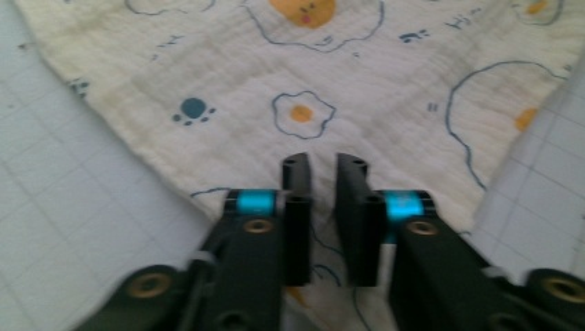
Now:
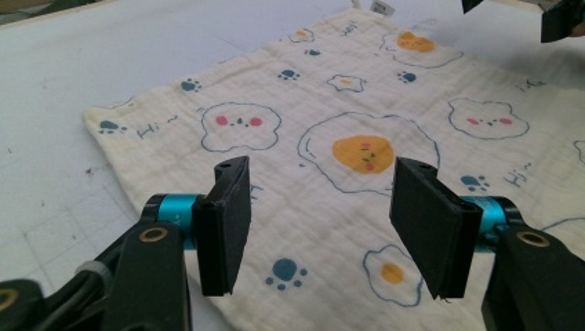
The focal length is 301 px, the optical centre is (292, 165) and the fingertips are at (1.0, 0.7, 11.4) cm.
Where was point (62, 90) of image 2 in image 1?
out of view
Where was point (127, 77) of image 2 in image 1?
out of view
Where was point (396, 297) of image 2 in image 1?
[299, 132]
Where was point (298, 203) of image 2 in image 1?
[219, 44]
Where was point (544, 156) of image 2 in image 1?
[493, 5]
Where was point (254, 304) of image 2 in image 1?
[158, 135]
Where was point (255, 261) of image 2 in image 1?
[163, 97]
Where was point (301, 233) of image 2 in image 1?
[216, 76]
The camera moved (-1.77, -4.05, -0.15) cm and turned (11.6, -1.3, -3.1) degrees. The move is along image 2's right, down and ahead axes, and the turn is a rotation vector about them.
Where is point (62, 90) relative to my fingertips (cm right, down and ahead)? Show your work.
Same point in image 1: out of view, so can't triangulate
Depth ≈ 22.6 cm
Right of the camera ≈ -17.5 cm
Down from the camera ≈ -5.7 cm
From the fingertips = (right, down, depth) - fingertips = (-17.5, -5.7, 22.6) - (1.0, 0.7, 11.4) = (-18.5, -6.4, 11.2) cm
Would closing now pinch that exact spot? no
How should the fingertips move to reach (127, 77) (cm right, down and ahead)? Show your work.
Same point in image 1: out of view, so can't triangulate
Depth ≈ 23.9 cm
Right of the camera ≈ -13.3 cm
Down from the camera ≈ -7.0 cm
From the fingertips = (right, down, depth) - fingertips = (-13.3, -7.0, 23.9) - (1.0, 0.7, 11.4) = (-14.3, -7.7, 12.5) cm
Would closing now pinch that exact spot? no
